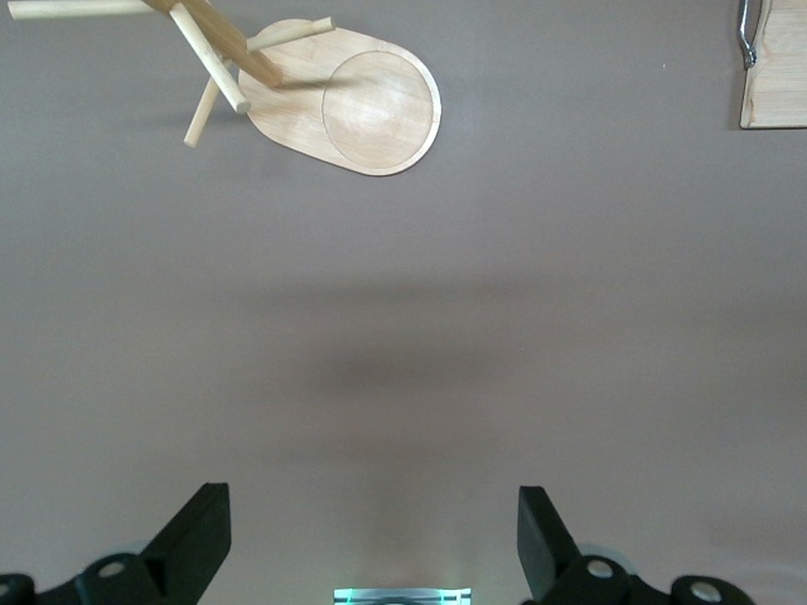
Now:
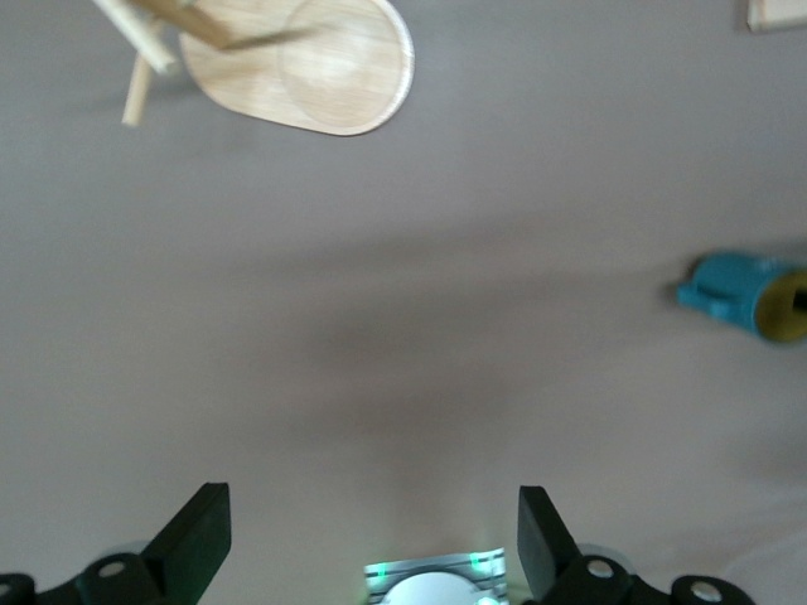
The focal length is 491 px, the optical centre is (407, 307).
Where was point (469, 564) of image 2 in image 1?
[437, 600]
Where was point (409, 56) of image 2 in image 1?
[438, 113]
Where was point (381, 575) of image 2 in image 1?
[349, 601]
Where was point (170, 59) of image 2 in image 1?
[241, 99]
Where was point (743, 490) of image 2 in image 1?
[712, 559]
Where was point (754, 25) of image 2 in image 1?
[745, 126]
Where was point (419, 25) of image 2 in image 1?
[450, 89]
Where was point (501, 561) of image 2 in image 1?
[468, 601]
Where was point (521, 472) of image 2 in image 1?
[498, 511]
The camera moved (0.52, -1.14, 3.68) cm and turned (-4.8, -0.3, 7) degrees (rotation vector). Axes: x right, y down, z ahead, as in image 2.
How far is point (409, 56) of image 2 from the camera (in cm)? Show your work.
In image 1: (438, 113)
Lens distortion: small
Corrected for the turn = (438, 113) rotated by (4.8, 0.3, -7) degrees = (414, 61)
Parallax in x = 414 - 409 = 5 px, too small to triangulate
Estimated depth ~ 46.3 cm
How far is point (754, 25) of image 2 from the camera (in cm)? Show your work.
In image 1: (745, 126)
Lens distortion: small
Corrected for the turn = (745, 126) rotated by (4.8, 0.3, -7) degrees = (734, 35)
Parallax in x = 734 - 754 = -20 px
Pixels from centre = 734 - 407 = 327 px
Depth = (focal length * move right - pixels from centre * move ahead) / parallax = (491 * 0.52 - 327 * 3.68) / (-20) = (255.32 - 1203.36) / (-20) = -948.04 / (-20) = 47.4 cm
